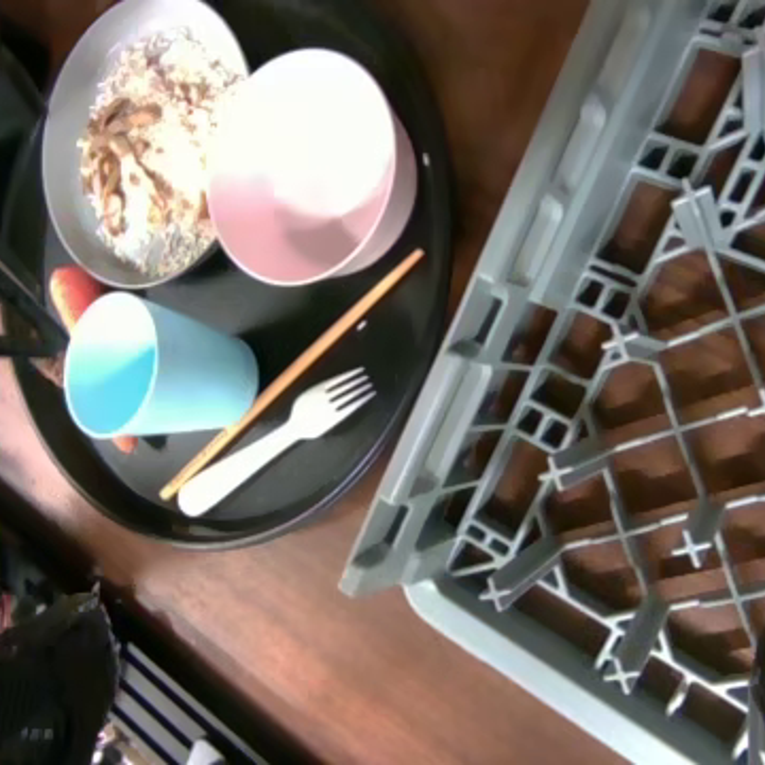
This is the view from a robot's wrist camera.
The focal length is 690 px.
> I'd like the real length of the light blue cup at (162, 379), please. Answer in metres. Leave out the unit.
0.10
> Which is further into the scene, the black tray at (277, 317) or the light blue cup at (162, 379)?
black tray
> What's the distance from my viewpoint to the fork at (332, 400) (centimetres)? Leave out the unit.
40
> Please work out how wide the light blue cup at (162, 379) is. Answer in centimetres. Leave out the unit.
7
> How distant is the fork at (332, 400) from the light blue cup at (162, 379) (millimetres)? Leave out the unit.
93
